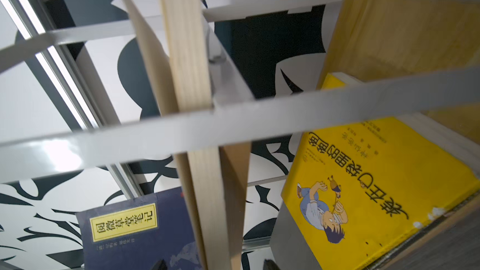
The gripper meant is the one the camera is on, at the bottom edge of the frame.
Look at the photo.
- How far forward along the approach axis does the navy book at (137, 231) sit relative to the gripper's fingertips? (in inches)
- 4.6 inches
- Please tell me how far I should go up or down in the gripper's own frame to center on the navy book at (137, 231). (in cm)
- down 9.6 centimetres
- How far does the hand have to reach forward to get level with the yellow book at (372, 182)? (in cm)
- 7.9 centimetres
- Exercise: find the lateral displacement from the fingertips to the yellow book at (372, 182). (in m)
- right 0.144 metres
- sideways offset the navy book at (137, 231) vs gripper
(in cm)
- left 9.9 centimetres
